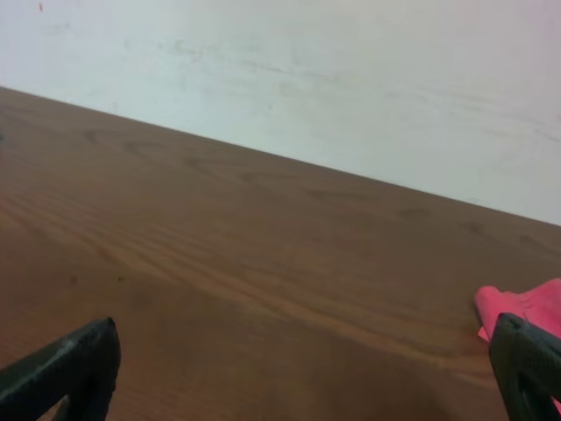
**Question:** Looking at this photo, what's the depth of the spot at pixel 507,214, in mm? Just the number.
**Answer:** 551

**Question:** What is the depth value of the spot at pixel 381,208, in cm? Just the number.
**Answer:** 52.6

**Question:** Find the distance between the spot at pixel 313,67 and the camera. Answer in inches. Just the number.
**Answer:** 22.2

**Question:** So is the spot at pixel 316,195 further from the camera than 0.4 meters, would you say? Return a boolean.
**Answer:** True

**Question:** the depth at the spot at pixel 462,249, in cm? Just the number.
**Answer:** 45.5

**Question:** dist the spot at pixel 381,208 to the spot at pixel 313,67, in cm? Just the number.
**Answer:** 23.4

